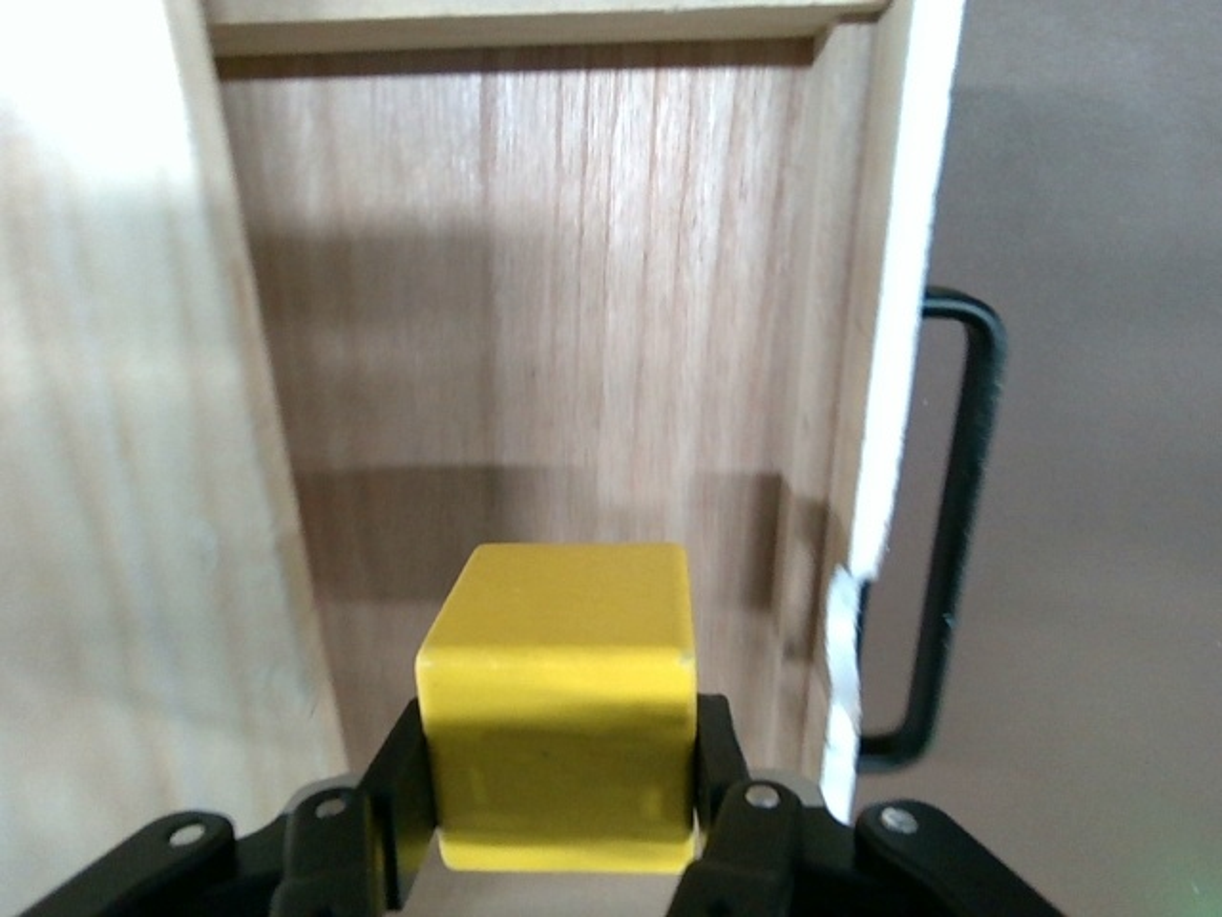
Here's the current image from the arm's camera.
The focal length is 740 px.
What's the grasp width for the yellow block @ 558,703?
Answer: Approximately 4.9 cm.
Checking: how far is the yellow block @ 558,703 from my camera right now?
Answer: The camera is 12.9 cm from the yellow block @ 558,703.
